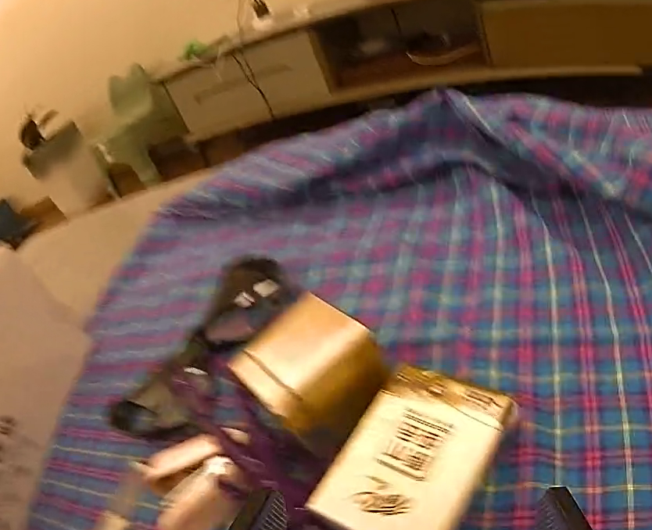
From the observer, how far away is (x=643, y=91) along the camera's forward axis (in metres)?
1.165

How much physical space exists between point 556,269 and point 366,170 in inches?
6.32

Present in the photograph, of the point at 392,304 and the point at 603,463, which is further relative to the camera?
the point at 392,304

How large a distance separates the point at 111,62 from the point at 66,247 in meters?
1.757

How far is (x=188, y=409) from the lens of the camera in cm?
23.8

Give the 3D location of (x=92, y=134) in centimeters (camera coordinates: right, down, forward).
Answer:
(-123.5, -73.3, 227.4)

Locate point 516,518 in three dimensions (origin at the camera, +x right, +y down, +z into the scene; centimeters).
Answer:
(7.0, 9.3, 15.1)

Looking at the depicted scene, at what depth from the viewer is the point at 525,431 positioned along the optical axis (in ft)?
0.577

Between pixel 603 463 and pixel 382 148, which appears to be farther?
pixel 382 148

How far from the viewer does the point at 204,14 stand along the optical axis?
169.6 centimetres

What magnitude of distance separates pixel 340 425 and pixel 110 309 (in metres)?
0.283

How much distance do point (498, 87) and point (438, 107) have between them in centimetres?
126.5

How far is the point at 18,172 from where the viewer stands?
8.786 ft

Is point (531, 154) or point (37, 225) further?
point (37, 225)

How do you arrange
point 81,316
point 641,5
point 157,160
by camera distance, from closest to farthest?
1. point 81,316
2. point 641,5
3. point 157,160

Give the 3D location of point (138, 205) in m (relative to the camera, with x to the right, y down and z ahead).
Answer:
(-0.235, -0.083, 0.572)

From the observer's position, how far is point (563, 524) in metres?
0.076

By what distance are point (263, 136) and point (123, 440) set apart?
1714 mm

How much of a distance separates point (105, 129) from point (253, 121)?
0.951 m

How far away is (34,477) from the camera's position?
0.273 metres

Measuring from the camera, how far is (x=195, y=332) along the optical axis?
277 mm

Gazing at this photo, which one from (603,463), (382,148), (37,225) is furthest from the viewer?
(37,225)

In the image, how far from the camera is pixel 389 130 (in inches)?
13.00
